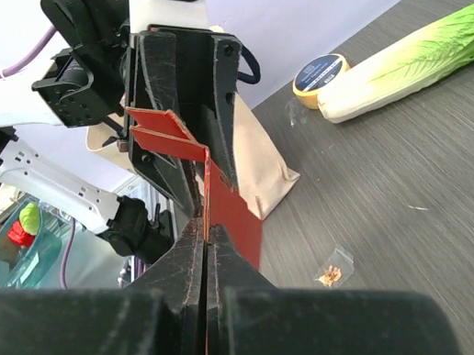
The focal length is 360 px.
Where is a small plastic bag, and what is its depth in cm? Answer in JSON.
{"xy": [336, 270], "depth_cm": 47.0}
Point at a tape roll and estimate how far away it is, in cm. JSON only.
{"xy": [322, 71], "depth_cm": 66.5}
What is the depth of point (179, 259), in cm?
9.8
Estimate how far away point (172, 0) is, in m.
0.246
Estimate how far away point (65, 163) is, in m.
0.909
